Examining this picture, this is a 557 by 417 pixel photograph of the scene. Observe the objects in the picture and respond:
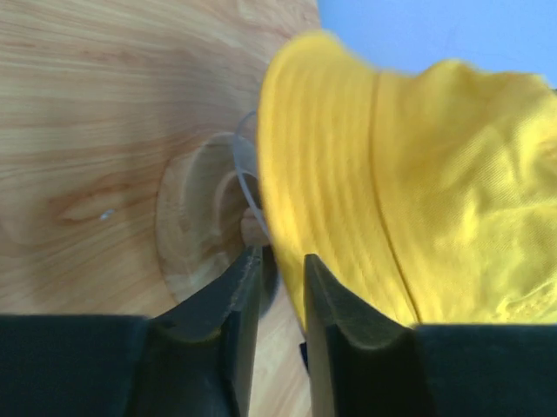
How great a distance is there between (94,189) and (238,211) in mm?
115

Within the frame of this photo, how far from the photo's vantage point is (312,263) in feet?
0.407

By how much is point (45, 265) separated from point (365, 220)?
0.148 metres

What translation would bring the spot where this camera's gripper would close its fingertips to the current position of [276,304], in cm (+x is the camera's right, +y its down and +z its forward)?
(-0.3, 7.7, 22.8)

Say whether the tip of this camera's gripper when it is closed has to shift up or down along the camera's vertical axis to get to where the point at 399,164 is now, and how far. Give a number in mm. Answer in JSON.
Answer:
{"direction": "up", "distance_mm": 40}

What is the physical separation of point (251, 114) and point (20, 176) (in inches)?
8.59

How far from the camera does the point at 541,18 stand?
0.590m

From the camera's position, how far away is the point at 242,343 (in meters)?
0.083

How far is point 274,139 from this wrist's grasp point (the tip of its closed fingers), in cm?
5.2

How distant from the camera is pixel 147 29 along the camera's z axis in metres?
0.253

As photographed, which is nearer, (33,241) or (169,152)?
(33,241)

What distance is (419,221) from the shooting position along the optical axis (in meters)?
0.163

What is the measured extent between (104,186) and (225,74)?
178mm

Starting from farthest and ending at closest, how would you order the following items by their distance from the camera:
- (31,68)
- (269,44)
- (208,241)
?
1. (269,44)
2. (208,241)
3. (31,68)

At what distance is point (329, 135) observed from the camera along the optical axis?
0.558ft

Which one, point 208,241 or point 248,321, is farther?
point 208,241

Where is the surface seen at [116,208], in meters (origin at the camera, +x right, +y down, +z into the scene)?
(-0.092, 0.000, 0.214)

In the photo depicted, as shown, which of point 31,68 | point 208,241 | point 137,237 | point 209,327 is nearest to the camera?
point 209,327

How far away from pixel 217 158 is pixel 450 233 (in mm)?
173

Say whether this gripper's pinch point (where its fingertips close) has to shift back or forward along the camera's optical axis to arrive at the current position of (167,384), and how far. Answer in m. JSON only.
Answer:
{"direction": "back", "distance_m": 0.107}

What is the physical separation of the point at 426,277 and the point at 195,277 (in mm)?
145

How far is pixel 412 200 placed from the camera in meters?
0.165

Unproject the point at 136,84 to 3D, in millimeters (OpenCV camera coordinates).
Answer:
(-90, -78, 238)

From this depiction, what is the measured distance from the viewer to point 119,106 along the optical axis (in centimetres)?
22.5

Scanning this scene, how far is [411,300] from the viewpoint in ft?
0.520

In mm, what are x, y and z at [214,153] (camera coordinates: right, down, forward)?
(-47, -40, 276)

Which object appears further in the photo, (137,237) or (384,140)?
(137,237)
